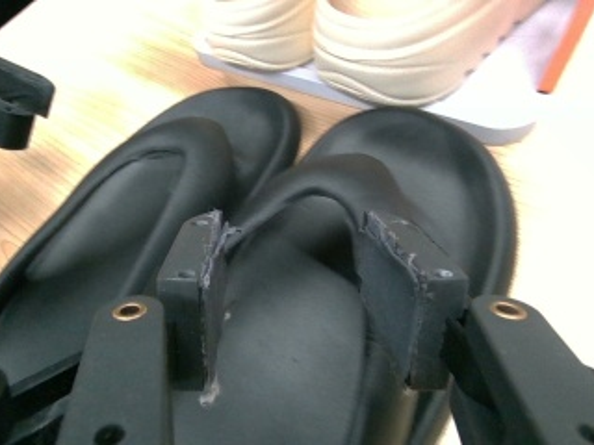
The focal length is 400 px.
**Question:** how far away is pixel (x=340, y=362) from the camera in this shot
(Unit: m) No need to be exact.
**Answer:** It's about 0.17 m away.

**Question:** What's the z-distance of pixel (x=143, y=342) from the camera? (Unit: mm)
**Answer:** Maybe 62 mm.

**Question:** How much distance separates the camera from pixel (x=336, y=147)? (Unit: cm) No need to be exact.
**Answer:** Somewhere near 22 cm.

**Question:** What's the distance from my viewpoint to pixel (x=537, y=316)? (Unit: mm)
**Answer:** 72 mm, roughly.

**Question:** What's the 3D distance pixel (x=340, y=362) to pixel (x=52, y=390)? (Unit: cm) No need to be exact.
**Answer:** roughly 12 cm

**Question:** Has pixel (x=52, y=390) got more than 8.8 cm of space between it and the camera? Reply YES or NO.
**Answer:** NO.

